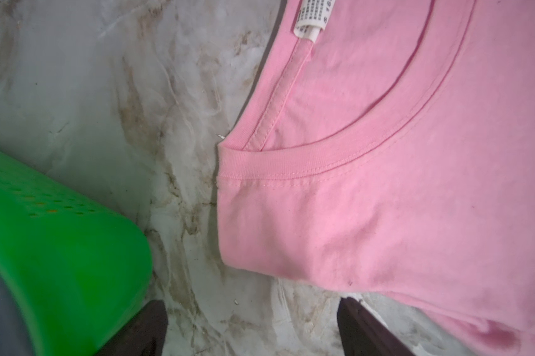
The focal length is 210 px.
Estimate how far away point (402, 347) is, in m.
0.065
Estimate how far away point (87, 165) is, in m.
0.157
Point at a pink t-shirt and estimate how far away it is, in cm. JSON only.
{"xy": [386, 182], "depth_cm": 12.0}
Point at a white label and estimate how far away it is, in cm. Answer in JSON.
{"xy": [311, 26], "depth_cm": 12.1}
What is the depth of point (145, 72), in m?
0.146
